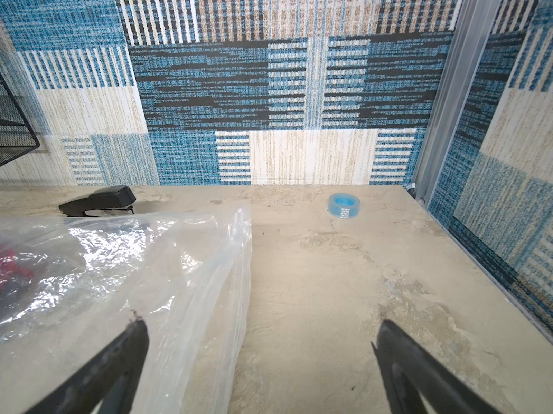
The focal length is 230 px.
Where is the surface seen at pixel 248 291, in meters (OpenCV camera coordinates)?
(-0.034, 0.093, 0.275)

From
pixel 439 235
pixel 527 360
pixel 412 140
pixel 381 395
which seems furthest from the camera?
pixel 412 140

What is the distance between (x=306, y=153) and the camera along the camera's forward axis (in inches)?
19.71

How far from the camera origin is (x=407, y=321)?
0.252 m

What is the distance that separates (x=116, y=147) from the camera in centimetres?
48.8

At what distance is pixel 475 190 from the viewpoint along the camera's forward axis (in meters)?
0.381

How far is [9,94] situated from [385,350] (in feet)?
2.220

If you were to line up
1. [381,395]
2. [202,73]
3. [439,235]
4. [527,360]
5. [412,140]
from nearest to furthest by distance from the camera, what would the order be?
[381,395] → [527,360] → [439,235] → [202,73] → [412,140]

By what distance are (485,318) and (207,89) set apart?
0.509m

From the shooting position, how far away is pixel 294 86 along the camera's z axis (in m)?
0.439

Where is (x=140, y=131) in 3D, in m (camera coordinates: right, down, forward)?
(-0.288, -0.149, 0.473)

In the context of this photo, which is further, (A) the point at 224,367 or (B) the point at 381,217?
(B) the point at 381,217

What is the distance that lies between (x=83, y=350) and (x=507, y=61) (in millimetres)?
594

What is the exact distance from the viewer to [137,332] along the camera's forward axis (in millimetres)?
84

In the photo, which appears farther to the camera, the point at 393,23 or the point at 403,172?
the point at 403,172

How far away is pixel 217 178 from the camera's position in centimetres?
52.7

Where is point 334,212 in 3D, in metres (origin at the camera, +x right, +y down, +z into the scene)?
(0.100, 0.009, 0.413)

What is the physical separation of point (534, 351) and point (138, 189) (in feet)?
2.039

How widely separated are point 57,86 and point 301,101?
48.0 cm

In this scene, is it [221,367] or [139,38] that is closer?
[221,367]

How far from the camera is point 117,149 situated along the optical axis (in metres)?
0.489

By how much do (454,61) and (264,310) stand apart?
474 mm

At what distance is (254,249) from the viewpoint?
0.337 meters
